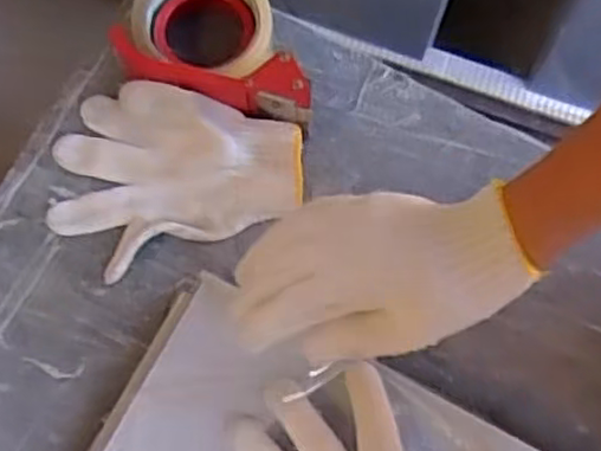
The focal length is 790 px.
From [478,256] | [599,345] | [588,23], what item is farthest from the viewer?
[588,23]

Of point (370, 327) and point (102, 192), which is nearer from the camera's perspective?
point (370, 327)

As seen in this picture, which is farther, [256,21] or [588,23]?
[588,23]

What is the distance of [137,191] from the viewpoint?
1.861ft

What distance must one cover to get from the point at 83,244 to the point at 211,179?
0.102 m

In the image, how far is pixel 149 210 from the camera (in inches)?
22.13

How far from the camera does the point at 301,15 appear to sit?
3.638ft

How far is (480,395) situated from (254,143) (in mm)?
234

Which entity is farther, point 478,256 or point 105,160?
point 105,160

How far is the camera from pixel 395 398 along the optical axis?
48.8 cm

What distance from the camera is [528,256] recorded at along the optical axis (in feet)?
1.345

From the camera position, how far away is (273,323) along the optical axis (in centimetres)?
42.7

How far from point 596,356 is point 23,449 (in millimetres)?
394

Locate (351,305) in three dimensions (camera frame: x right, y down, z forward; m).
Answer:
(0.027, 0.043, 0.420)

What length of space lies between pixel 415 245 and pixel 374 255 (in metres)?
0.022

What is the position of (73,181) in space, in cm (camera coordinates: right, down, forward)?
(-16.4, -3.2, 57.6)

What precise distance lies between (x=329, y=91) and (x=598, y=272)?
235mm

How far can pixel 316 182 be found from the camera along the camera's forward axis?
582mm

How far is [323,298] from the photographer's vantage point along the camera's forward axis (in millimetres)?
423

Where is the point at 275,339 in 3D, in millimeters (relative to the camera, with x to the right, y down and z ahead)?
(-14, 61, 426)

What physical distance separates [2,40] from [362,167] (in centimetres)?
101.4

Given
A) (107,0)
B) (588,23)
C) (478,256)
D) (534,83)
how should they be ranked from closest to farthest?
(478,256) → (588,23) → (534,83) → (107,0)

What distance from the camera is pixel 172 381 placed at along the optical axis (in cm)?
49.0
